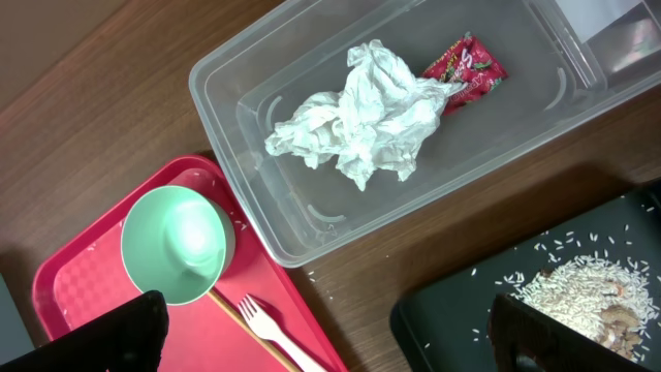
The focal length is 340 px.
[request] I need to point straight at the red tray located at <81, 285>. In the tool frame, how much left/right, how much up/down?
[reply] 305 millimetres left; 211 millimetres down
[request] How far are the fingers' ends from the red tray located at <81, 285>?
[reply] about 445 millimetres
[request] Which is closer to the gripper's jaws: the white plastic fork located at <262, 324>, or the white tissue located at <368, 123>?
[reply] the white tissue
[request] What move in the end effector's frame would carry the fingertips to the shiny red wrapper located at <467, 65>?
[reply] 127 millimetres right; 44 millimetres up; 254 millimetres forward
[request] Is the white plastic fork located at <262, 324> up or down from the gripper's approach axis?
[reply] down
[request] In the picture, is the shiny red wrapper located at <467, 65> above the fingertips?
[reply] yes
